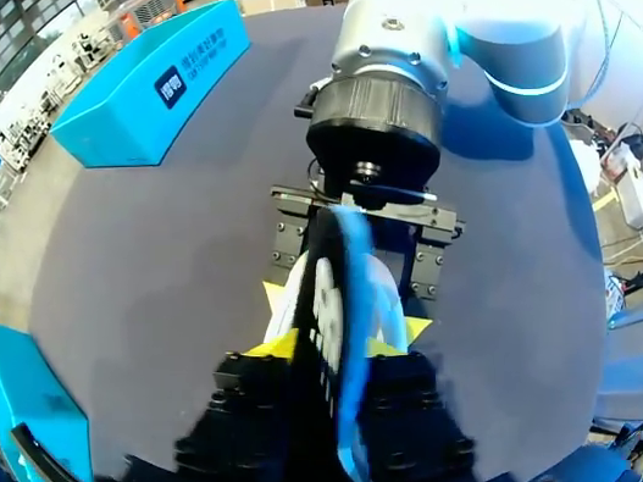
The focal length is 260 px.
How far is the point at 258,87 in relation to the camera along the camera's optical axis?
14.23 inches

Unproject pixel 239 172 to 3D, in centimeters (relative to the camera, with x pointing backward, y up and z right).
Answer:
(-29.0, 8.1, -9.8)

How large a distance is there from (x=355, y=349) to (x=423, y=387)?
1.12 inches

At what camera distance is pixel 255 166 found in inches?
11.42

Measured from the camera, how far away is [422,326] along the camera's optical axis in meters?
0.152

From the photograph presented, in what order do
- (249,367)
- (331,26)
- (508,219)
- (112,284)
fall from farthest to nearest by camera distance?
(331,26) > (112,284) > (508,219) > (249,367)

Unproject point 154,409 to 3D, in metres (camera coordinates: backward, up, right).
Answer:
(-0.191, -0.185, -0.182)

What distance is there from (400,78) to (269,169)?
7.36 inches

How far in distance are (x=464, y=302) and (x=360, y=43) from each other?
225mm

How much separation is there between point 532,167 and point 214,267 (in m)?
0.403

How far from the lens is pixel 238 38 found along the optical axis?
1.311 ft

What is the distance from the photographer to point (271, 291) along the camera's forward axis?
172 mm

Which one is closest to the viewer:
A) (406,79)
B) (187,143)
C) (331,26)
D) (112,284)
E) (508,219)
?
(406,79)

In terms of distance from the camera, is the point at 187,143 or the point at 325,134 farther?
the point at 187,143

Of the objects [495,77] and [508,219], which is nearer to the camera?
[495,77]

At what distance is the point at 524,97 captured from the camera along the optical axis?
0.154 metres

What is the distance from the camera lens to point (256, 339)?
21.4 centimetres

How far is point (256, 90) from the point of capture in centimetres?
35.7

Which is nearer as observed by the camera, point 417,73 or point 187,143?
point 417,73

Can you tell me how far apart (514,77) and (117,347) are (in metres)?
0.502

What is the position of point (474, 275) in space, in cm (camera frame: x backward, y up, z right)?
(-21.0, -3.3, 14.2)

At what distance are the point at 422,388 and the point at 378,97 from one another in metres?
0.112

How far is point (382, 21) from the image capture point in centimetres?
13.1
